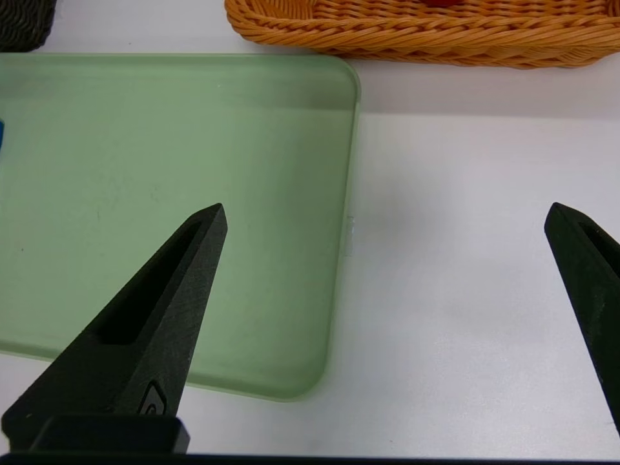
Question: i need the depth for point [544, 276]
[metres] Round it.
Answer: 0.28 m

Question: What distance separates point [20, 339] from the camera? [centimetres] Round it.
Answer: 38 cm

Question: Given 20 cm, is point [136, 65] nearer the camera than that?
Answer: no

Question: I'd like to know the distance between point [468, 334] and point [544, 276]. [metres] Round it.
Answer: 0.07 m

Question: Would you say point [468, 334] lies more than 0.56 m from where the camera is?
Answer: no

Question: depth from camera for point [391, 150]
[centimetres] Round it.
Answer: 32 cm

